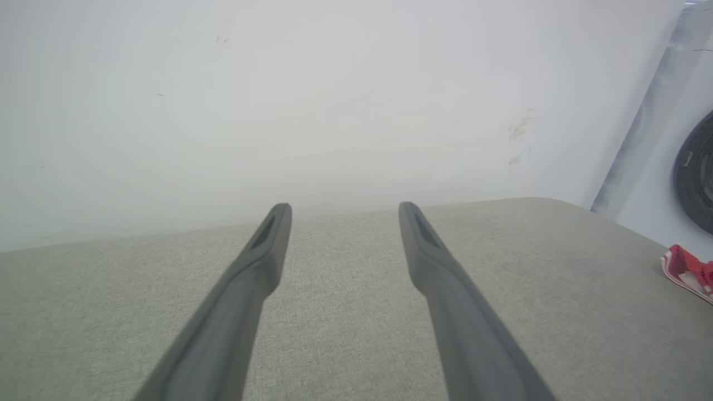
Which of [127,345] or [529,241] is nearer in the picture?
[127,345]

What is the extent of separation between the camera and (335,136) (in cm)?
58.2

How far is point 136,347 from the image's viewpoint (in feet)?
0.681

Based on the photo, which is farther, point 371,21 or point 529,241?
point 371,21

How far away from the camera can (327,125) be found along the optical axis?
56.6cm

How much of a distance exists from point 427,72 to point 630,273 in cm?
49.2

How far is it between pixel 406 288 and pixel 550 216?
14.50 inches

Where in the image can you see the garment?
[690,273]

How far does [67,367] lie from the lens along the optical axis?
18.5cm

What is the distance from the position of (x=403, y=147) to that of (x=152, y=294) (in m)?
0.538

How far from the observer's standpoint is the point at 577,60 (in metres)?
0.727

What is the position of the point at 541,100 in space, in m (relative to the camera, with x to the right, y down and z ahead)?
(0.510, -0.239, 0.741)

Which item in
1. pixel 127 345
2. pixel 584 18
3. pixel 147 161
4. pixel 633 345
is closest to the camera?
pixel 127 345

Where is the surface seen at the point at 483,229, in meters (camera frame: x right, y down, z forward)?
(0.199, 0.066, 0.426)

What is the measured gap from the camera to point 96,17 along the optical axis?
0.382 metres

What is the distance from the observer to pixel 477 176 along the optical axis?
2.520 ft

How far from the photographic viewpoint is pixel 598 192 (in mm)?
1035

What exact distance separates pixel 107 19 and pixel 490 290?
2.106 feet
